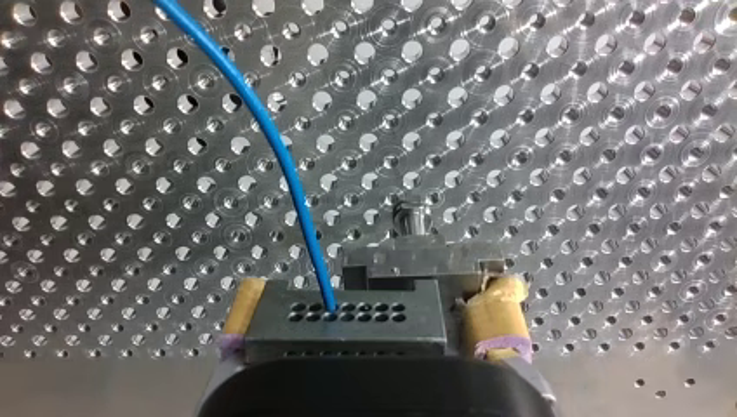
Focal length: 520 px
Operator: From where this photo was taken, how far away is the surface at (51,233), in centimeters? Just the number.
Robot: 27.3
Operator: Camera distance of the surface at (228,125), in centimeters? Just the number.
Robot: 24.0
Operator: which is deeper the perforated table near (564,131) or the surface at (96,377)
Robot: surface at (96,377)
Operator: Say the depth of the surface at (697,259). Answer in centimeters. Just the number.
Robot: 26.8
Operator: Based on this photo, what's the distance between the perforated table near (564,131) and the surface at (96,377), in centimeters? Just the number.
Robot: 30.5
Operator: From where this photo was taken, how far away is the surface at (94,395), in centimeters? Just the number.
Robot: 33.5
